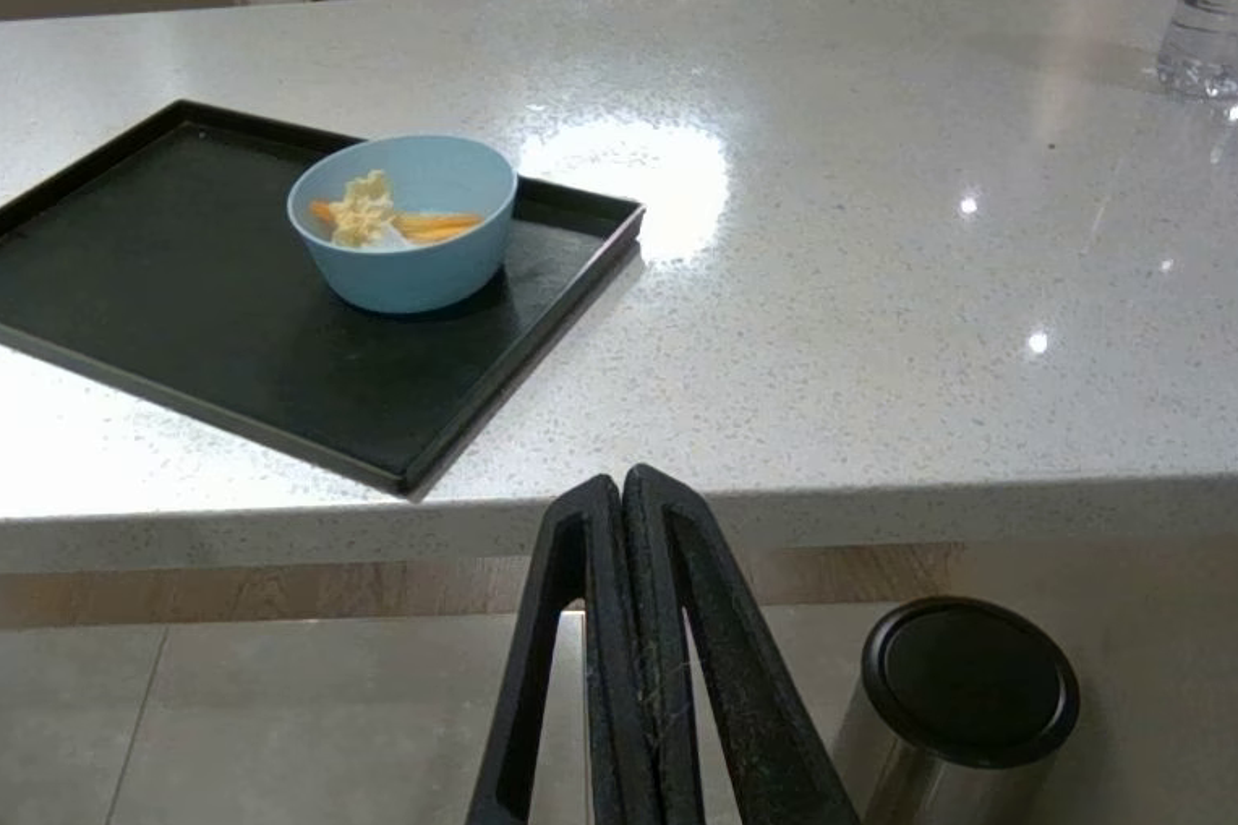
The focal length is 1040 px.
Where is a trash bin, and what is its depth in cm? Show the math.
Location: (964, 692)
Endpoints: (849, 705), (1033, 797)
Span in pixels = sqrt((1033 - 849)^2 + (797 - 705)^2) = 206 px
Actual span: about 19.0 cm
Depth = focal length * actual span / span in pixels = 1040 * 19.0 / 206 = 95.9 cm
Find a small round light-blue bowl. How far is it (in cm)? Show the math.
Location: (452, 177)
Endpoints: (292, 224), (509, 224)
Span in pixels = 509 - 292 = 217 px
Actual span: about 11.3 cm
Depth = focal length * actual span / span in pixels = 1040 * 11.3 / 217 = 54.2 cm
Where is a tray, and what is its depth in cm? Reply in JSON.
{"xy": [136, 274], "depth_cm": 57.3}
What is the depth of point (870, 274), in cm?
55.0
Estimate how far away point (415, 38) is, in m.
0.782
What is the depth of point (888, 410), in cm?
47.8
